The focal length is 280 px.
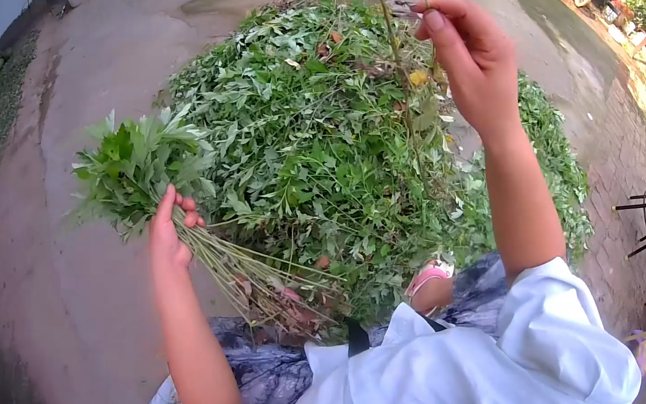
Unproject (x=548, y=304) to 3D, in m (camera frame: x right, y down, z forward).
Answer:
(0.208, 0.102, 0.185)

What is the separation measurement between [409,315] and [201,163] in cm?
41.2

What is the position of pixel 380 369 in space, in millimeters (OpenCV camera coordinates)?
(55, 178, 253)

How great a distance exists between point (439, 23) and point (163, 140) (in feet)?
1.164

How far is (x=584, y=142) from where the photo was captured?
994mm

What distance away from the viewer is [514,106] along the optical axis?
6.36 inches

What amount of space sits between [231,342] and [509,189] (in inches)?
17.16

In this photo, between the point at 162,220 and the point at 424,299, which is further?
the point at 424,299

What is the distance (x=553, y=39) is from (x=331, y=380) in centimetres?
252.2

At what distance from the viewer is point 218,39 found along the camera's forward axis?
1044 mm

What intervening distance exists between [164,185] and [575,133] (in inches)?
69.35

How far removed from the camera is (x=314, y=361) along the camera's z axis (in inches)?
16.02

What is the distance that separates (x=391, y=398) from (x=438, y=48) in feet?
0.988

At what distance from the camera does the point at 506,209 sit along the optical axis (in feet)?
0.768

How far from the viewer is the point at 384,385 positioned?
229mm

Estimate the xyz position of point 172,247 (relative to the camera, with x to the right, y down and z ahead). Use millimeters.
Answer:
(-199, 60, 324)

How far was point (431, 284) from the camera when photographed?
2.296 ft

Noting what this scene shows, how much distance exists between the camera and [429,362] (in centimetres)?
22.7

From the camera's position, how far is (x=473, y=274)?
0.564 metres
